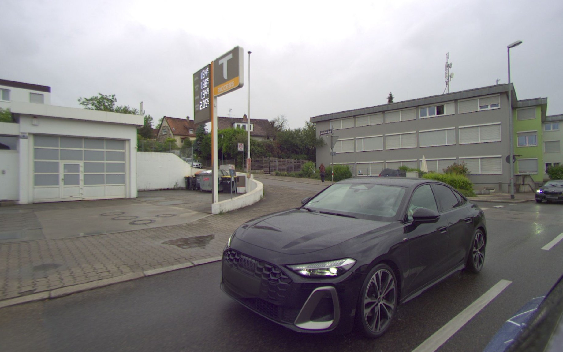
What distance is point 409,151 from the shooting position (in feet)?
120

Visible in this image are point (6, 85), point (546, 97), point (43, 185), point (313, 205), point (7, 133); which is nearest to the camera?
point (313, 205)

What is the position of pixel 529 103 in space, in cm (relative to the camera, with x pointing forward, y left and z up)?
(3726, -2981, 835)

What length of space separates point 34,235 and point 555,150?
208 ft

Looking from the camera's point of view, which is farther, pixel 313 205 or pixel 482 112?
pixel 482 112

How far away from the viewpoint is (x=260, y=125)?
54.0m

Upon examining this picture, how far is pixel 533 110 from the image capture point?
37149 millimetres

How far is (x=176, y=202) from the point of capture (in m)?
13.5

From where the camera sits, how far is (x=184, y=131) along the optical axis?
232 feet

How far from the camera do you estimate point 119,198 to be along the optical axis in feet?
52.8

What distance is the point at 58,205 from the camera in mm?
13259

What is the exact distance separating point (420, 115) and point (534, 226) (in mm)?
29026

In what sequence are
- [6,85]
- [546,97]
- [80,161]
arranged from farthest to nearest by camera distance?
[546,97] > [6,85] > [80,161]

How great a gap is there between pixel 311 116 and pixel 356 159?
939cm

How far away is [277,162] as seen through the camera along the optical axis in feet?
138

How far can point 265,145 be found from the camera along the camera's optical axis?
40.6 metres

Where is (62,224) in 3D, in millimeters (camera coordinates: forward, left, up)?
(8164, 5976, -1283)

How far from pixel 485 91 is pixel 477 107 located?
65.5 inches

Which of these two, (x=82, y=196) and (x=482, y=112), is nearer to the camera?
(x=82, y=196)

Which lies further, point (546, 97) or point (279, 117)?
point (279, 117)

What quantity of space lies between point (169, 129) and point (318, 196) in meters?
70.6

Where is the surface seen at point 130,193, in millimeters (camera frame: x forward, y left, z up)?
(16754, 8454, -967)

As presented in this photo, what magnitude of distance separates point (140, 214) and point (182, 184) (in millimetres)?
15034
